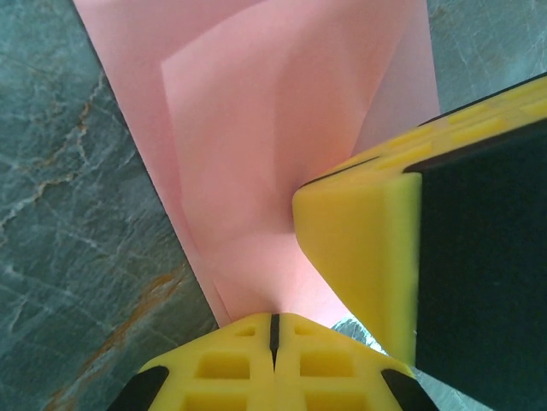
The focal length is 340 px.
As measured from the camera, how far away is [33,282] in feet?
0.21

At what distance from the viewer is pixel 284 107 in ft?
0.27

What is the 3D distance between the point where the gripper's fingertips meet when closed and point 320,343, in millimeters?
24

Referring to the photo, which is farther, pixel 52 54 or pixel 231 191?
pixel 231 191

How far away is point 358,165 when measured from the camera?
73mm

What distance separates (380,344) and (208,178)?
50 millimetres

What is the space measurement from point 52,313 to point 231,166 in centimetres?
4.8

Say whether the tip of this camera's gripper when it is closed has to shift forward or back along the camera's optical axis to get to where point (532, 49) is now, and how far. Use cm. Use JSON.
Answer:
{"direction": "forward", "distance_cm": 3.9}

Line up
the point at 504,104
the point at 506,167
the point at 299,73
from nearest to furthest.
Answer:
1. the point at 506,167
2. the point at 504,104
3. the point at 299,73

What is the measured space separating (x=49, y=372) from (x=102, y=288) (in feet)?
0.07

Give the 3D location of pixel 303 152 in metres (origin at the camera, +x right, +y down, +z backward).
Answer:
(0.009, -0.014, -0.089)

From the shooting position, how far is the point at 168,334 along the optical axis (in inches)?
3.15

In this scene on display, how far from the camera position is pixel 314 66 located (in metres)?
0.09

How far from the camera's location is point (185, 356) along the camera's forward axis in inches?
2.66

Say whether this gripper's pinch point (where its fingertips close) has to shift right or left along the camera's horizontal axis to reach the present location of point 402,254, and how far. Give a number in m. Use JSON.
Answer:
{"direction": "right", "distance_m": 0.020}

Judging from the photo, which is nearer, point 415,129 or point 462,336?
point 462,336

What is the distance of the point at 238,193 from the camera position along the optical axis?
8.2 centimetres

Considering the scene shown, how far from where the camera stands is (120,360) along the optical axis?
0.248 ft

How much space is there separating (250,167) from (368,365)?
50mm

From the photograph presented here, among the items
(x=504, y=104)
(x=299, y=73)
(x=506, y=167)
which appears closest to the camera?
(x=506, y=167)

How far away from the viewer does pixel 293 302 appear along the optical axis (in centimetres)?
9.7

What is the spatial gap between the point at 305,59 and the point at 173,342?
0.253ft

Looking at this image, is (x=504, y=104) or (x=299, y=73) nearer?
(x=504, y=104)

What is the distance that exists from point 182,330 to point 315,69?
7.3 cm

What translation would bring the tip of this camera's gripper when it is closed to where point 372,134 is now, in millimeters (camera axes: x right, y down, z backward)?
(29, -56, -6)

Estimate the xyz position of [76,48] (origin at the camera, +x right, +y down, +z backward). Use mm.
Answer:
(-35, -29, -61)

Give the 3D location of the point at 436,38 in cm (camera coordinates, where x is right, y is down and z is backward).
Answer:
(5.3, -5.3, -10.5)
